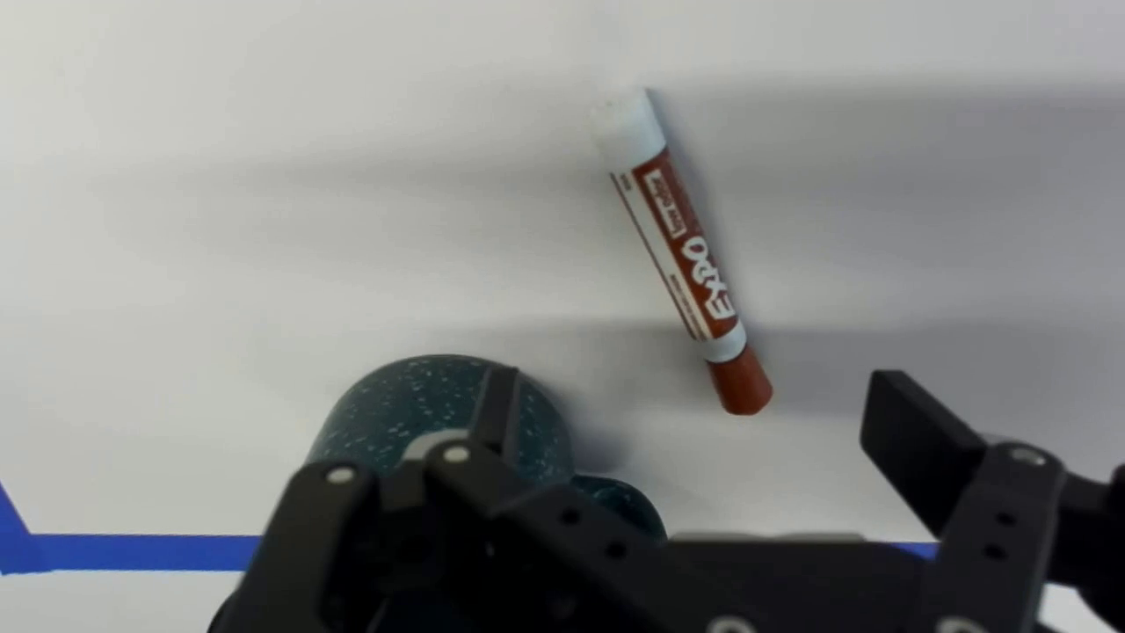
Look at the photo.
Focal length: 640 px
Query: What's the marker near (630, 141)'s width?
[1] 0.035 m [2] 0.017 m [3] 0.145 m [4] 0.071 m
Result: 2
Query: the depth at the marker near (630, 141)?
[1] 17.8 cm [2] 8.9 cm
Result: 1
